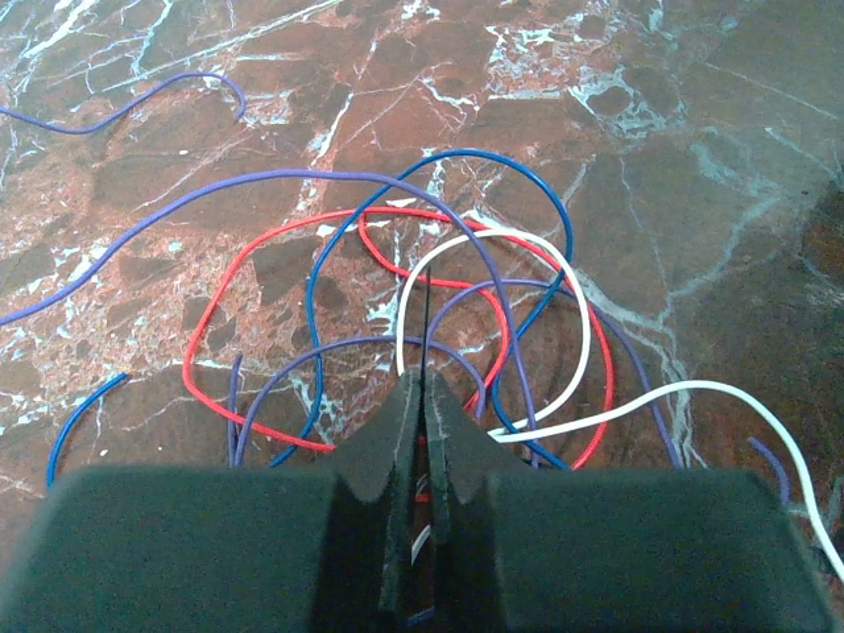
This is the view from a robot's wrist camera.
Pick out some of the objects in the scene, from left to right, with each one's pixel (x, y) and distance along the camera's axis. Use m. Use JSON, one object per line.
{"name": "blue cable", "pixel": [52, 466], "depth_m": 0.152}
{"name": "purple cable", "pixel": [783, 482], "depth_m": 0.136}

